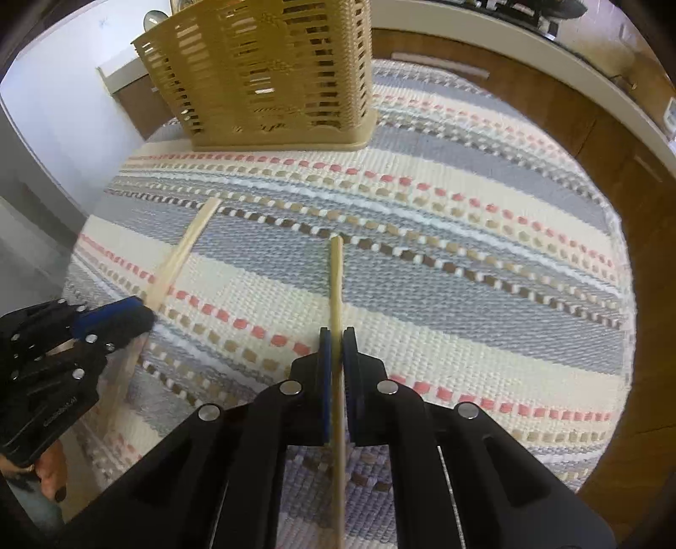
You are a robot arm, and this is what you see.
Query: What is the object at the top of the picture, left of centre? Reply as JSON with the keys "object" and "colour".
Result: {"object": "plastic basket with slots", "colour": "yellowish tan"}
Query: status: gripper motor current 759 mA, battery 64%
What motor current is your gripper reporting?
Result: My gripper motor current is reported as 759 mA.
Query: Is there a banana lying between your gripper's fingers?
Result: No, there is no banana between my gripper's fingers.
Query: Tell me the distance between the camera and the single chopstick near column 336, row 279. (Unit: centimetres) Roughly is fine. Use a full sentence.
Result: Relative to the camera, the single chopstick near column 336, row 279 sits at a depth of 15 cm.
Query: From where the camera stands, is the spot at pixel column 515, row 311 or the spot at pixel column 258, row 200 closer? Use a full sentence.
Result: In the comparison between the spot at pixel column 515, row 311 and the spot at pixel column 258, row 200, the closer to the camera is the spot at pixel column 515, row 311.
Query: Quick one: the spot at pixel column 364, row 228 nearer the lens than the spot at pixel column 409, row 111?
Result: yes
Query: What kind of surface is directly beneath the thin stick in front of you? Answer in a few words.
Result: A striped woven cloth
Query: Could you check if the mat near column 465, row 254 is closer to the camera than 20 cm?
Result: yes
